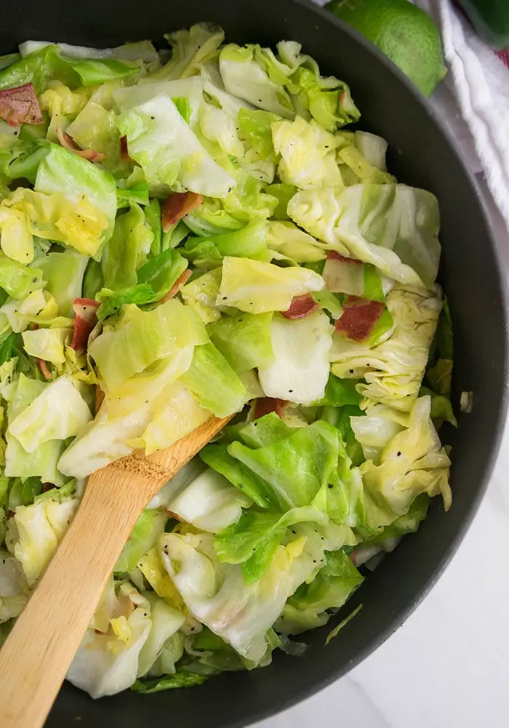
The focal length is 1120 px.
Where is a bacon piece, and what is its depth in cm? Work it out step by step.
Position in the image: (83, 321)
Endpoints: (78, 348), (88, 298)
Size in pixels = √((88 - 78)² + (348 - 298)²) = 51 px
Physical size ≈ 2.2 cm
Depth = focal length × physical size / size in pixels = 1120 × 2.2 / 51 = 48.3 cm
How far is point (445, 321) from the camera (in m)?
0.493
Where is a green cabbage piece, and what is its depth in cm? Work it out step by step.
Position in the image: (376, 226)
Endpoints: (293, 197), (440, 249)
Size in pixels = √((440 - 293)² + (249 - 197)²) = 156 px
Physical size ≈ 6.7 cm
Depth = focal length × physical size / size in pixels = 1120 × 6.7 / 156 = 48.1 cm
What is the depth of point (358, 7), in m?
0.503
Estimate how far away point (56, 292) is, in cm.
47.7
